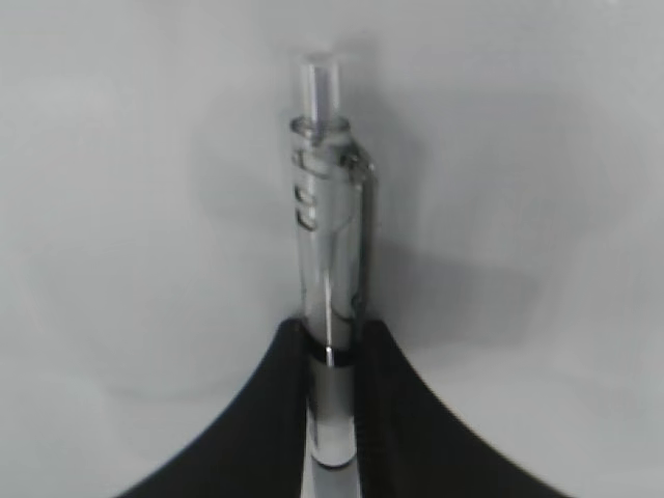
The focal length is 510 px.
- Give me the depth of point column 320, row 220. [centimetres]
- I'd estimate 9.4 centimeters.
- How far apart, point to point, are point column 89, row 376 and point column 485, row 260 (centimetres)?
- Roughly 10.0 centimeters in a straight line.
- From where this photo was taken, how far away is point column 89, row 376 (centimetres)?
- It's about 12.9 centimeters away.
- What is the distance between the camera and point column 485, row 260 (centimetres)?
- About 10.8 centimeters.
